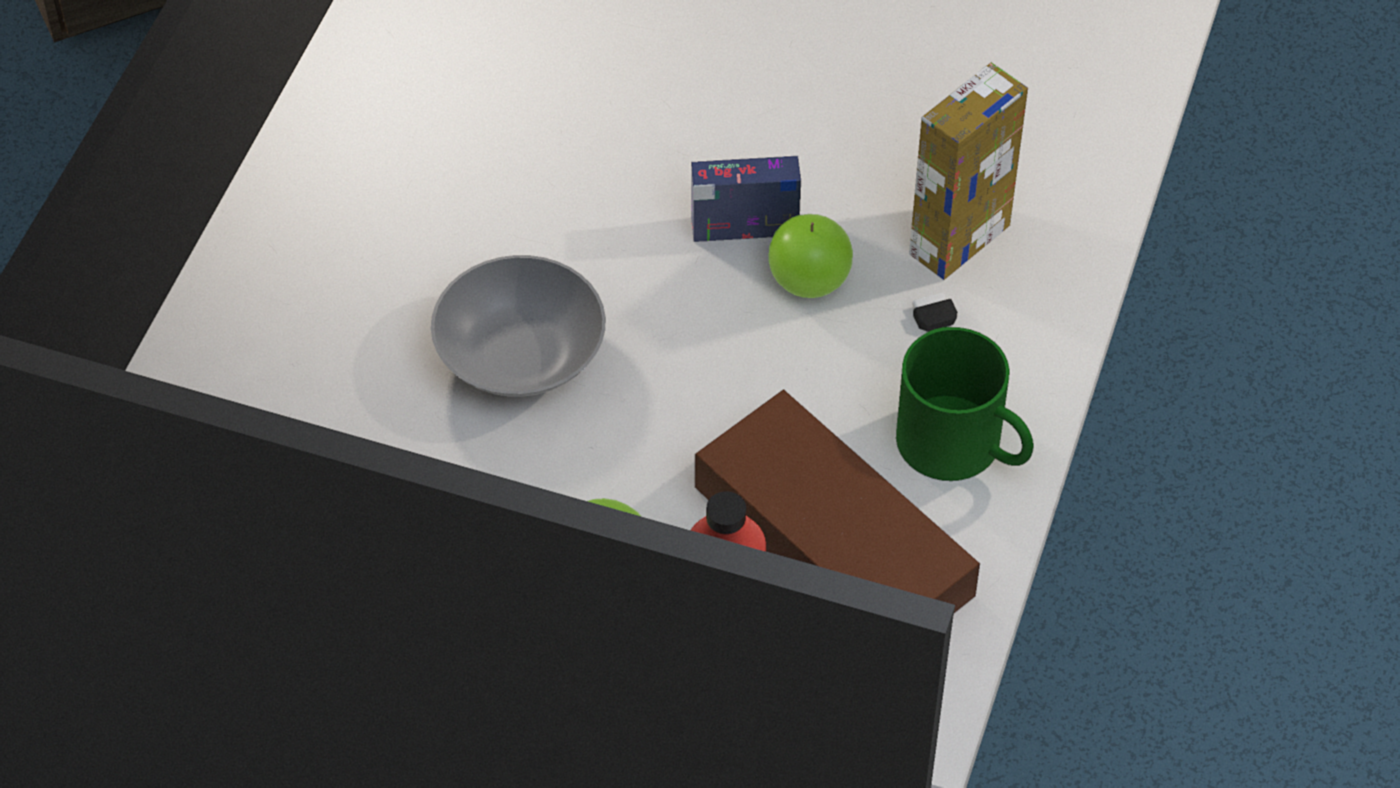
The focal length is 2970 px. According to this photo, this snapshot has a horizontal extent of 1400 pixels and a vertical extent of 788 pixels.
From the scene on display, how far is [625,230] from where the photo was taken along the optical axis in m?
2.59

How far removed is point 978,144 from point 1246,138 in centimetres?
140.7

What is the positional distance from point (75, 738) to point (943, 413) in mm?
716

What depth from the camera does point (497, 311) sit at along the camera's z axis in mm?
2527

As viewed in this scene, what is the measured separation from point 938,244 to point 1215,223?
123.8cm

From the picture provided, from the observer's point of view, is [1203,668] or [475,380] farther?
[1203,668]

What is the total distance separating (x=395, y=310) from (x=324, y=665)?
0.63 m

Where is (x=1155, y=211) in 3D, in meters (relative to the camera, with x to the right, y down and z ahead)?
(0.566, -0.227, 3.691)

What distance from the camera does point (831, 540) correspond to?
7.668 feet

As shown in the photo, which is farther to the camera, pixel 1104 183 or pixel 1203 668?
pixel 1203 668

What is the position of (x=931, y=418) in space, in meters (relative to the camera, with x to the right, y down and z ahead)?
(0.185, 0.020, 2.369)

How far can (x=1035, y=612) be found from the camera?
10.979 ft

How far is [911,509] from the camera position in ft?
7.72

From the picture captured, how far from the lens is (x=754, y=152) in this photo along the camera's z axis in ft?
8.66

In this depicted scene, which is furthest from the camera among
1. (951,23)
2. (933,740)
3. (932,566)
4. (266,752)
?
(951,23)

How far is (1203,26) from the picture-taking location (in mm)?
2730

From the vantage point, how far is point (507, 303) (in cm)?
252.9
